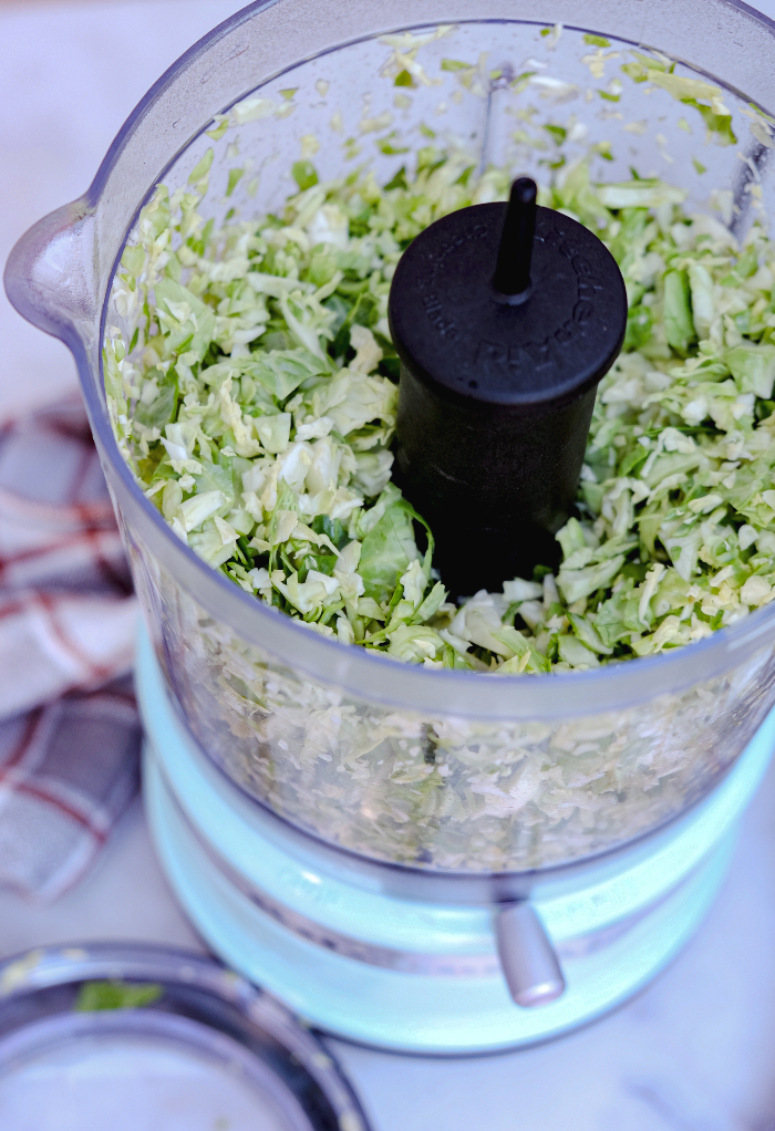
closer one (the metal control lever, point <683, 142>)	The metal control lever.
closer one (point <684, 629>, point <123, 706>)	Point <684, 629>.
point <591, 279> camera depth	48.5 cm.
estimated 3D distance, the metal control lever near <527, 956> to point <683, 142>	28.2 cm.
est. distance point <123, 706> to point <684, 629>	25.0 cm.
